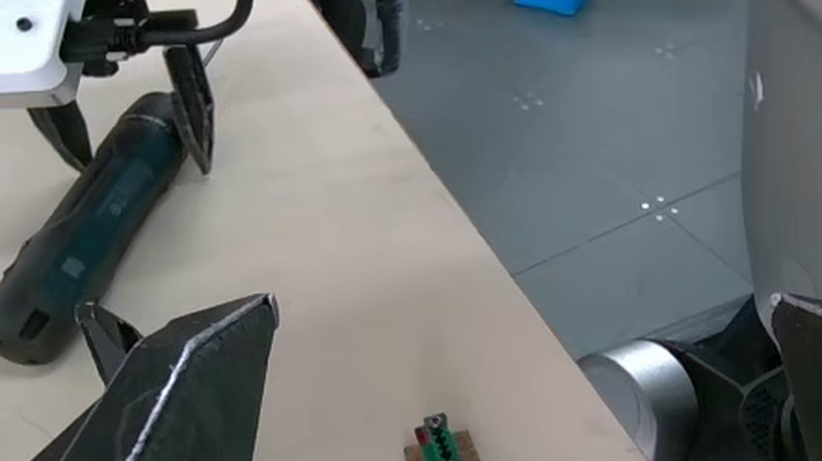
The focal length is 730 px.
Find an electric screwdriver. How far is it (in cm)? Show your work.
Position in the image: (66, 266)
Edges: (58, 207), (124, 252)
Apparent span = sqrt((124 - 58)^2 + (252 - 207)^2) = 80 px
True span ≈ 3.6 cm
Depth = focal length * true span / apparent span = 730 * 3.6 / 80 = 32.9 cm
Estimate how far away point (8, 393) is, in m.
0.305
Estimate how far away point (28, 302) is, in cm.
30.1
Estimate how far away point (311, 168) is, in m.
0.412
